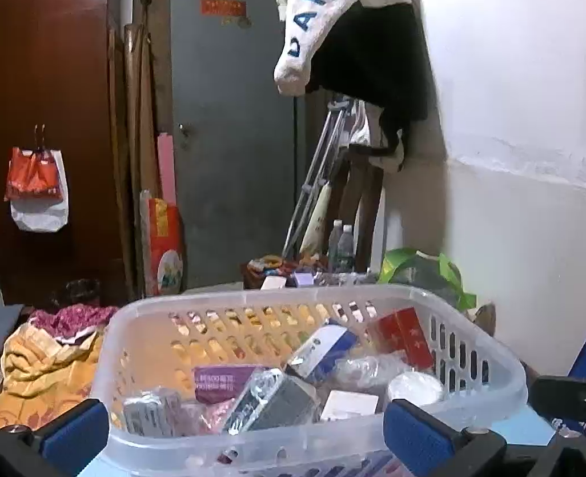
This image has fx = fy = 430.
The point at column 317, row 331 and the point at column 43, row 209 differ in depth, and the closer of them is the point at column 317, row 331.
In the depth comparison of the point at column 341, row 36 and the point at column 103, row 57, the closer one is the point at column 341, row 36.
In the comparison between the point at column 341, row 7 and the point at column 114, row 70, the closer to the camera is the point at column 341, row 7.
